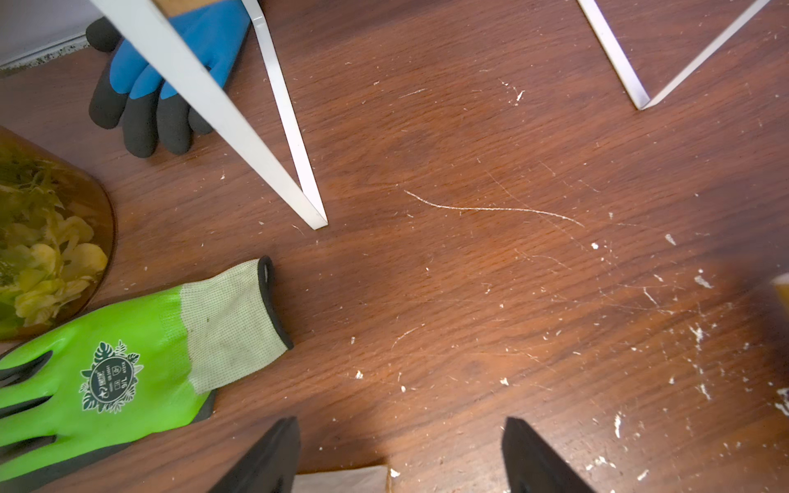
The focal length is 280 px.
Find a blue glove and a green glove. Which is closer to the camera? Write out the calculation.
Blue glove: pixel (160, 117), depth: about 21.4 cm
Green glove: pixel (116, 378), depth: about 19.0 cm
Depths: 19.0 < 21.4
Closer to the camera: green glove
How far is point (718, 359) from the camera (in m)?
0.20
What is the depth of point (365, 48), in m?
0.25
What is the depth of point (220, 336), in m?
0.19
